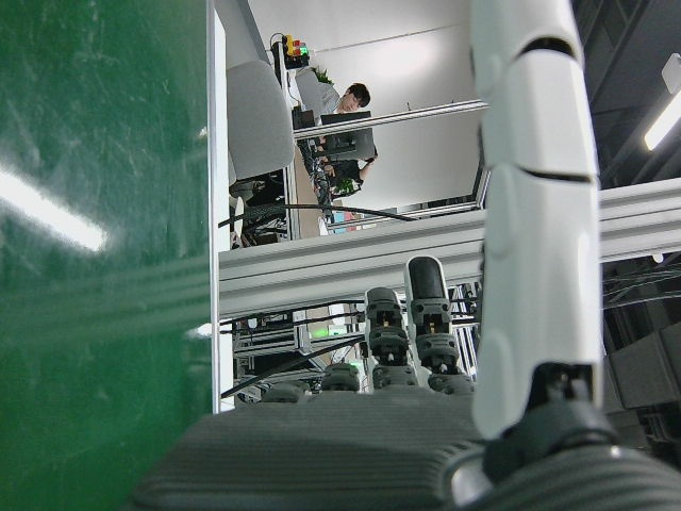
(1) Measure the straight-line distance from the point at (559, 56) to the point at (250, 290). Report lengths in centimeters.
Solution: 42 centimeters
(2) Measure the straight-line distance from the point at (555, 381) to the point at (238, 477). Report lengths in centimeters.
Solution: 5 centimeters
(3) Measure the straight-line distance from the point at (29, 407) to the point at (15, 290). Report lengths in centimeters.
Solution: 3 centimeters
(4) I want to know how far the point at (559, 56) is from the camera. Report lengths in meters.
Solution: 0.08 meters
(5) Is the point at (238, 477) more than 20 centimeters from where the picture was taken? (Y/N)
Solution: N
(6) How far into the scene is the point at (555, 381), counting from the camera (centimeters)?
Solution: 7 centimeters
